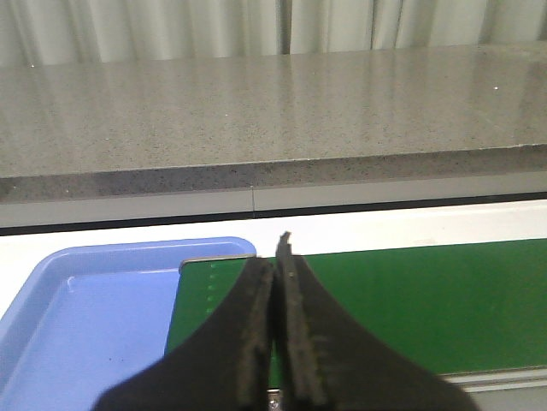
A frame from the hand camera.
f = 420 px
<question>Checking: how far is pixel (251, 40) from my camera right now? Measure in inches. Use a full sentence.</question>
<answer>From the lens, pixel (251, 40) is about 45.1 inches away.</answer>
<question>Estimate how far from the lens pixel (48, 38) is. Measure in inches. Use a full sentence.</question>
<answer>Pixel (48, 38) sits 43.0 inches from the camera.</answer>
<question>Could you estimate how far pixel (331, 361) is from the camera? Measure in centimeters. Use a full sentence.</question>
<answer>The range from the camera to pixel (331, 361) is 6.6 centimeters.</answer>
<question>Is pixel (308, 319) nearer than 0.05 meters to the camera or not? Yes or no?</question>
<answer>no</answer>
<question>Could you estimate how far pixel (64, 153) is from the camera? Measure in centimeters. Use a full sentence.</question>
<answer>The camera sees pixel (64, 153) at a depth of 62.4 centimeters.</answer>
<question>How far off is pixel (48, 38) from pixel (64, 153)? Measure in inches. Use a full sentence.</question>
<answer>A string stretched from pixel (64, 153) to pixel (48, 38) would measure 25.0 inches.</answer>
